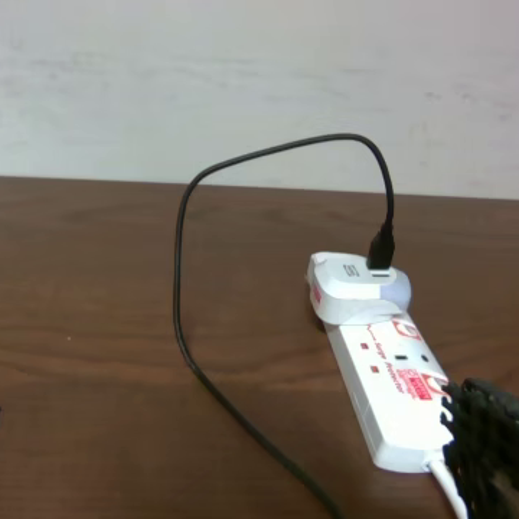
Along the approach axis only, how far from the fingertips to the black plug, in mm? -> 251 millimeters
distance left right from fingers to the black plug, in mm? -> Right 129 millimeters
